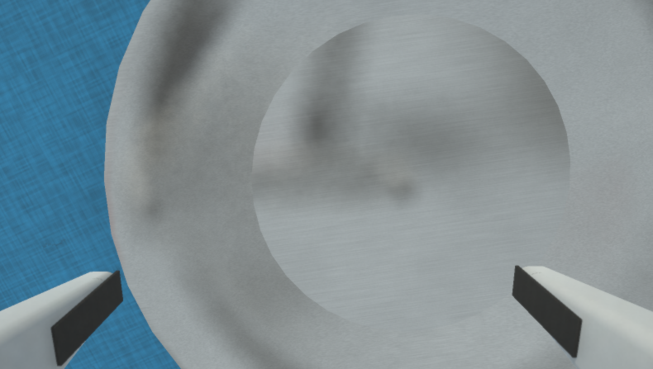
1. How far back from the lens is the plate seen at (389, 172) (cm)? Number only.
16.6
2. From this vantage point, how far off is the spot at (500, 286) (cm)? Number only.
17.5
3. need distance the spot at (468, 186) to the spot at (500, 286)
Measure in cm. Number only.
4.7
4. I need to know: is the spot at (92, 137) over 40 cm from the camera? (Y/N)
N
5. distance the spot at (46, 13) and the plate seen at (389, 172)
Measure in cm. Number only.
15.2
